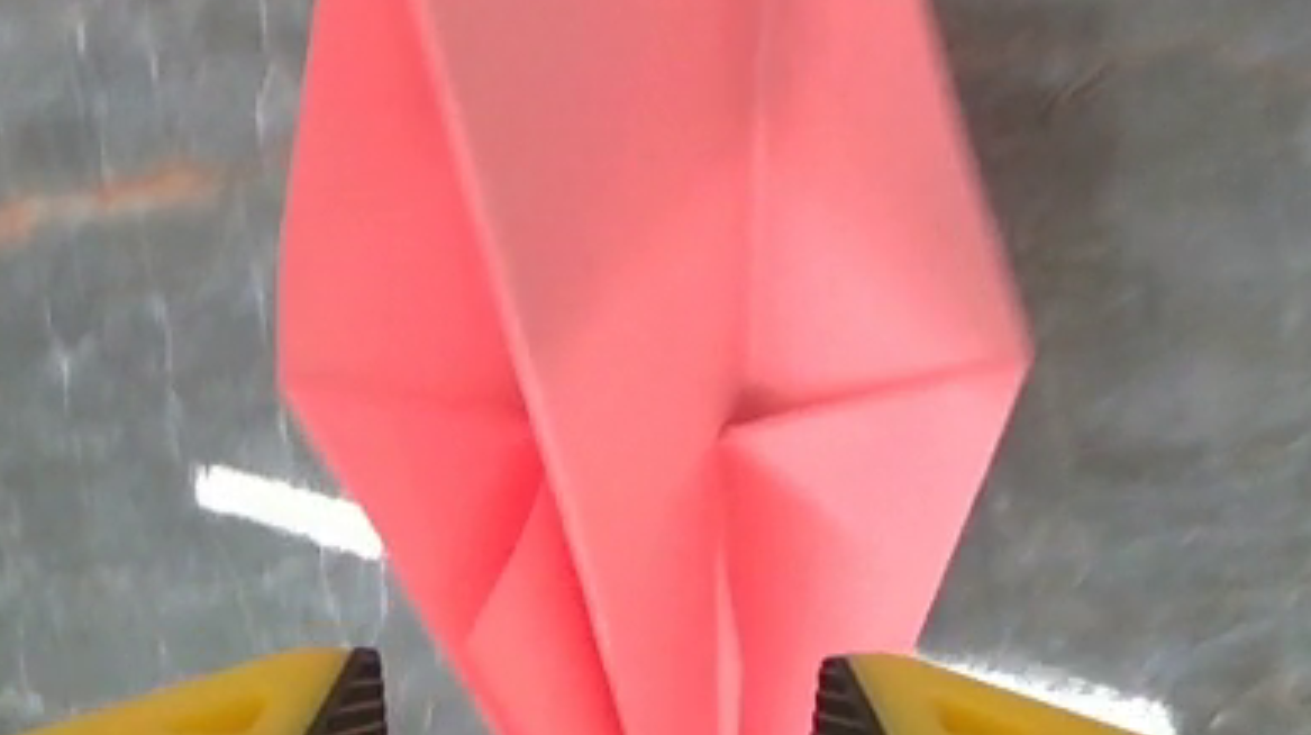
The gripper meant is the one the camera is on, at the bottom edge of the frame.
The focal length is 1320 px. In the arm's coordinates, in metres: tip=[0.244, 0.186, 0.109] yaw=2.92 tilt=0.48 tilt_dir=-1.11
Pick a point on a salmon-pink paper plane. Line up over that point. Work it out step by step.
Salmon-pink paper plane: at (655, 332)
Going straight down, the gripper lands at: (797, 428)
Gap right in the picture ≈ -0.016 m
Gap up in the picture ≈ 0.013 m
Picture right, in the arm's axes = (cos(yaw), sin(yaw)) = (cos(2.92), sin(2.92)) = (-0.976, 0.220)
Picture up, in the arm's axes = (-sin(yaw), cos(yaw)) = (-0.220, -0.976)
Move = gap right × picture right + gap up × picture up = -0.016 × (-0.976, 0.220) + 0.013 × (-0.220, -0.976) = (0.013, -0.016) m
Goal = tip + move = (0.244, 0.186) + (0.013, -0.016) = (0.257, 0.170) m
Distance to move = √(0.013² + (-0.016)²) = 0.021 m
Lined up already (within 0.02 m)? 0.021 ≥ 0.02, so no
